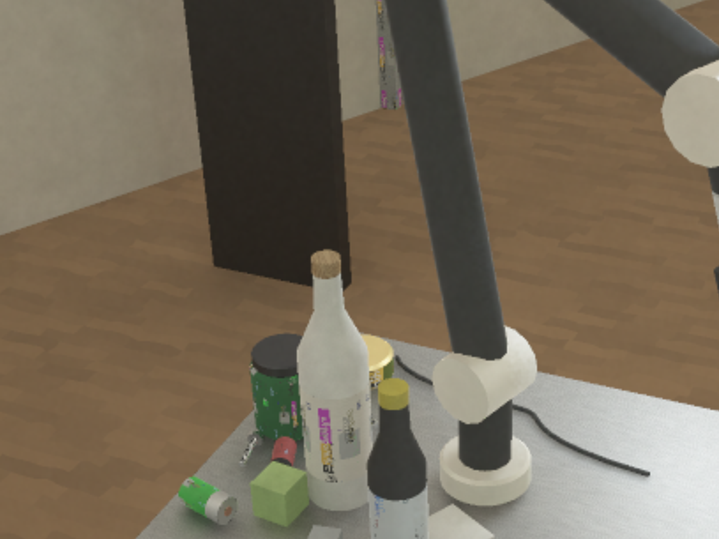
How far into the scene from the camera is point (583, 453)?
65.68 inches

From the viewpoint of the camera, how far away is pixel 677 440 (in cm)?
168.6

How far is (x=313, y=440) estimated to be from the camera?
1571 millimetres

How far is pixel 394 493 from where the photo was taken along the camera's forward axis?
4.700 ft

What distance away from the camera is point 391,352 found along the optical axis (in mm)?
1818

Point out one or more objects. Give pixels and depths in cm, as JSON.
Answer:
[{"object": "bottle", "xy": [334, 394], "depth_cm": 152.9}, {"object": "battery", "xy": [207, 501], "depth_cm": 158.8}, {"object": "block", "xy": [280, 493], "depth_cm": 156.8}, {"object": "jar", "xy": [276, 386], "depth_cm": 167.8}]

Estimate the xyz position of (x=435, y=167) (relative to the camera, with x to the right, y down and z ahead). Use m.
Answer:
(0.076, -0.102, 1.455)

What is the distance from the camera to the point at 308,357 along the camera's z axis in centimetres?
152.2

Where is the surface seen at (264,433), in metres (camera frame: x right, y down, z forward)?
(-0.113, 0.195, 1.726)

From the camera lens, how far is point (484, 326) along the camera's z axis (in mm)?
1518

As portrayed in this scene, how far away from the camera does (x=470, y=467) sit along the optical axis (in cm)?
160.4
